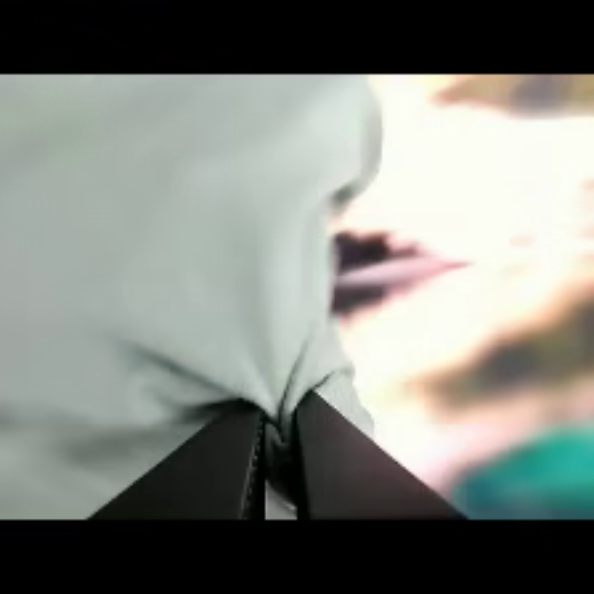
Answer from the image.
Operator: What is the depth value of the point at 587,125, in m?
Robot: Approximately 0.350 m.
